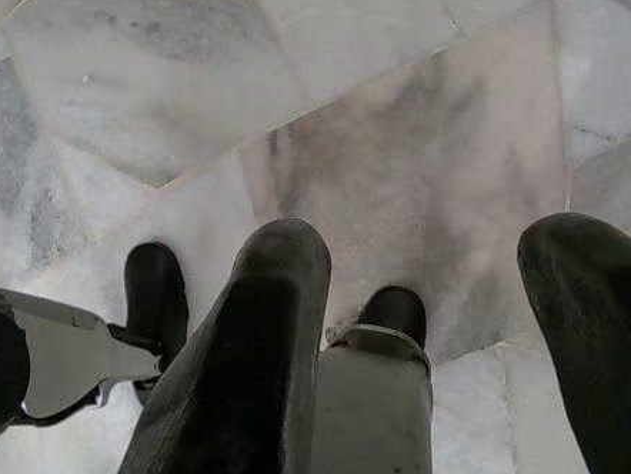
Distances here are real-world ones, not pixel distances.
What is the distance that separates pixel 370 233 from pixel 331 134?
11.7 cm

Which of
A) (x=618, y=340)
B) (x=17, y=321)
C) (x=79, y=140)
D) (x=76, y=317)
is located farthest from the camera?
(x=79, y=140)

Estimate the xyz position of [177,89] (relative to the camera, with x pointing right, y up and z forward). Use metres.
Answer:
(-0.160, 0.172, 0.668)

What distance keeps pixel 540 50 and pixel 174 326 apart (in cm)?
49.4

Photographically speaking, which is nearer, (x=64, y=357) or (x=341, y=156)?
(x=64, y=357)

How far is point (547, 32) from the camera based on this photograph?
0.586 m

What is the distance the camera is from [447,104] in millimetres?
608

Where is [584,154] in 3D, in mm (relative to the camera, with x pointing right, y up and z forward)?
(279, 85, 584)

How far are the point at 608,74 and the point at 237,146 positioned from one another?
405 mm

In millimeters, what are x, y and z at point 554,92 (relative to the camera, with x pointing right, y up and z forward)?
(250, 151, 587)

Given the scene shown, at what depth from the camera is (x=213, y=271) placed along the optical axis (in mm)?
665

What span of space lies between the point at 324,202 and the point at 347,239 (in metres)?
0.048

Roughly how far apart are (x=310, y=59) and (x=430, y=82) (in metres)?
0.135

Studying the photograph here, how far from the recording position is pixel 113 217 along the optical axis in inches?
27.12

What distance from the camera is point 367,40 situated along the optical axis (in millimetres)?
622

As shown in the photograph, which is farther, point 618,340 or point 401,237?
point 401,237

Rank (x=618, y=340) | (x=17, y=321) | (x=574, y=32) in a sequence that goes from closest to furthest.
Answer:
(x=618, y=340) < (x=17, y=321) < (x=574, y=32)

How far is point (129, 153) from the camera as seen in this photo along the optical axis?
683 mm

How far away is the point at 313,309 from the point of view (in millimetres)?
87

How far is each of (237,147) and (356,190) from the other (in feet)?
0.475

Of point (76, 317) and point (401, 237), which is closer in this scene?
point (76, 317)

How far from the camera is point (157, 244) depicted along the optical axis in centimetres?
67.3

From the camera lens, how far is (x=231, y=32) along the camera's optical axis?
652mm
